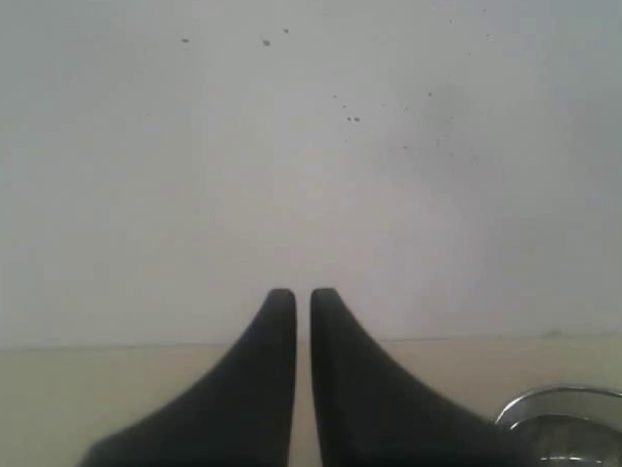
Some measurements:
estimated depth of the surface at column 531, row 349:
711 millimetres
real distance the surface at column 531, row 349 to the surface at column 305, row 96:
461 millimetres
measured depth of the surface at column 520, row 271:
701 millimetres
